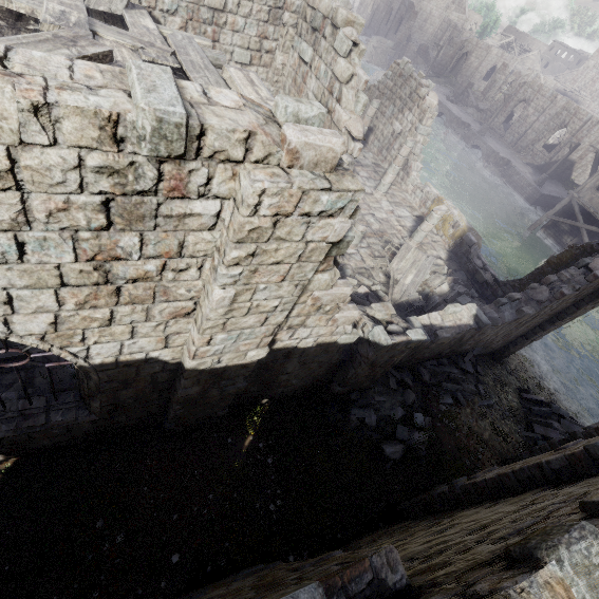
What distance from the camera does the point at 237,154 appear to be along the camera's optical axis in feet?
9.58

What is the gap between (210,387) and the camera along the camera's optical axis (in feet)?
20.9

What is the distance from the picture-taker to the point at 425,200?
18679mm

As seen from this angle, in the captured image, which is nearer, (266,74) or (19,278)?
(19,278)

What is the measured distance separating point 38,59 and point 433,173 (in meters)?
36.0

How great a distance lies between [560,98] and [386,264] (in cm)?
4004

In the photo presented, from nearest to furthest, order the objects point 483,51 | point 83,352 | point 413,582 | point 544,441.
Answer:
point 413,582 < point 83,352 < point 544,441 < point 483,51

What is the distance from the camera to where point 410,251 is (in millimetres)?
14466

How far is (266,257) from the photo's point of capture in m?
3.78

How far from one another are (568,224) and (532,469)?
32459 mm

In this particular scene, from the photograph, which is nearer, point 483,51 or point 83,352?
point 83,352

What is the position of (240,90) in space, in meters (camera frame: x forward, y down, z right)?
(5.56, -3.55, -1.01)

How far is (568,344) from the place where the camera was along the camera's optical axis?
21.9 m

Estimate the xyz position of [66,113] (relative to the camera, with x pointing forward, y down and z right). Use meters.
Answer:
(2.21, -1.27, -1.59)

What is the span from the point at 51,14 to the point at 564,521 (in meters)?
9.27

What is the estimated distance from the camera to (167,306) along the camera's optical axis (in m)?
4.38

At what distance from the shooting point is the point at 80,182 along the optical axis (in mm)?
2629

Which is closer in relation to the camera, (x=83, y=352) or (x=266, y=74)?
(x=83, y=352)

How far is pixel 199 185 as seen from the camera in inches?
120

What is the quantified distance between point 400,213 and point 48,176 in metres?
17.5

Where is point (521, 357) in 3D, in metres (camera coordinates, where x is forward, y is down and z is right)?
(17.86, 2.96, 11.39)

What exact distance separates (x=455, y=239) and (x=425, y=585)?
1675cm

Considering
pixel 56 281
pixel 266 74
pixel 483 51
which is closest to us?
pixel 56 281
